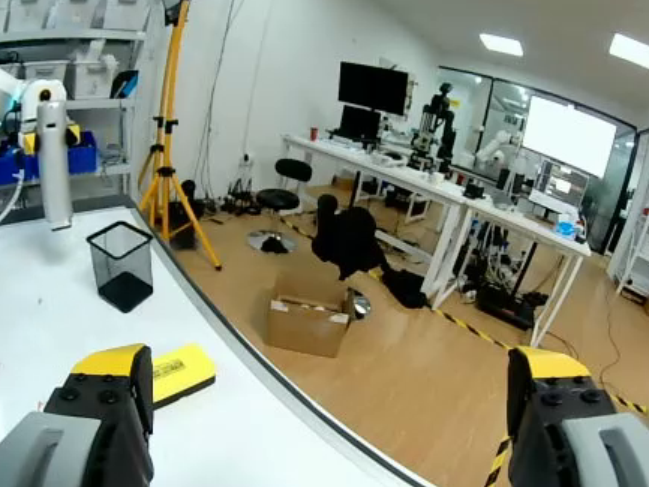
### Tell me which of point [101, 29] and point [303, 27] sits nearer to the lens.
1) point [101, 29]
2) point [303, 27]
1

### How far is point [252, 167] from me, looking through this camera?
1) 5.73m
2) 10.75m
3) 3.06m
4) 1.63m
3

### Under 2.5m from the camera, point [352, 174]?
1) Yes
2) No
2

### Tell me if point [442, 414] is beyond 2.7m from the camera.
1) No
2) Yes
1

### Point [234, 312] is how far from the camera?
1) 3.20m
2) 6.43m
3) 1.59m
3

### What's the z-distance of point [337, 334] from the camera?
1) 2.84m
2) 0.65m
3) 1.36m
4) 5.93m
3

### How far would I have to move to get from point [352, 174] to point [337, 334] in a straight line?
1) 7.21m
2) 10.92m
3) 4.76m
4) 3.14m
4

